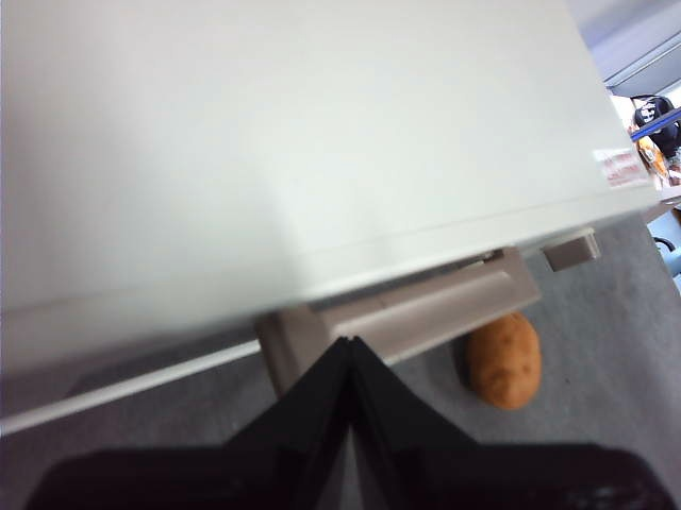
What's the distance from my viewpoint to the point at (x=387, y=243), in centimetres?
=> around 15.6 centimetres
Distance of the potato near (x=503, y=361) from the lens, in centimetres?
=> around 40.3 centimetres
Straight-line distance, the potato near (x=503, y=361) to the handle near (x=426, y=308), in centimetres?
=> around 25.8 centimetres
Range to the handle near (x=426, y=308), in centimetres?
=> around 17.5 centimetres
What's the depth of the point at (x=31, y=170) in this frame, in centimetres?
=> around 10.5 centimetres
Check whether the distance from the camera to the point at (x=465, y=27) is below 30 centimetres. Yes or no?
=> yes
